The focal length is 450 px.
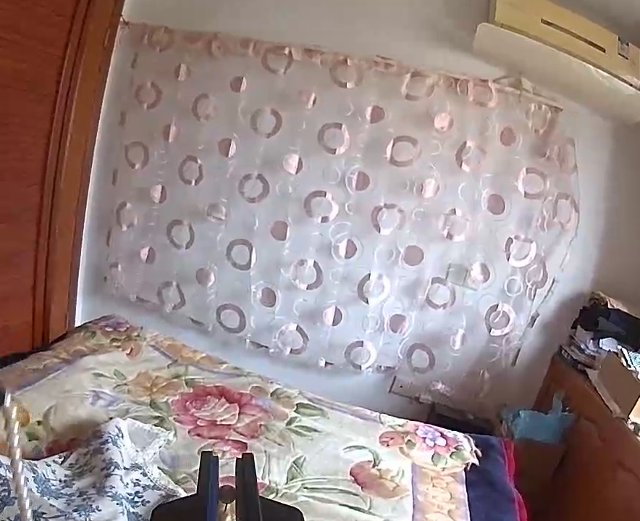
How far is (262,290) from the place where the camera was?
213.2 cm

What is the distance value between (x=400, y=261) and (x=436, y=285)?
197mm

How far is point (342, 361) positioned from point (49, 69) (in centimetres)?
175.2

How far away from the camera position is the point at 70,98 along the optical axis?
1.166 meters

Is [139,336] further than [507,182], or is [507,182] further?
[507,182]

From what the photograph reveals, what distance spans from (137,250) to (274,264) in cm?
73.1

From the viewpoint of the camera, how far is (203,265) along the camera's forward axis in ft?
7.067

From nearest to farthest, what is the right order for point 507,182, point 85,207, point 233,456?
1. point 233,456
2. point 507,182
3. point 85,207

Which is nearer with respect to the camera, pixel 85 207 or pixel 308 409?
pixel 308 409

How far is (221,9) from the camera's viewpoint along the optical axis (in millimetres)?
2004

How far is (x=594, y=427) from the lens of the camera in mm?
1418

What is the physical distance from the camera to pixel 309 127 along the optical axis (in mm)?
2018

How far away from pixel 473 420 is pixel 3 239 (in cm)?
201.6

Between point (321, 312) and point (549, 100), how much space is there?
156.3 centimetres

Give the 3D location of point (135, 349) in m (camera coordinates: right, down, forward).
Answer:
(-0.585, 0.275, 1.315)

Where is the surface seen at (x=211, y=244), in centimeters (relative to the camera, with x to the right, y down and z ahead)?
(-52.5, -8.4, 213.5)

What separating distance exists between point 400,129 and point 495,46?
63.1 cm

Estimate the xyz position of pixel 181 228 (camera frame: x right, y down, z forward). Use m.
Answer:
(-0.677, -0.171, 2.144)

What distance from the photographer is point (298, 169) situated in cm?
204.6

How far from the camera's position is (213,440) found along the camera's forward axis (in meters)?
1.022

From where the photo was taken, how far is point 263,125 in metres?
2.039

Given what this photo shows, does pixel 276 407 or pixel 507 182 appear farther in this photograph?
pixel 507 182

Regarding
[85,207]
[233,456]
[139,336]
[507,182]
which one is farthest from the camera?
[85,207]
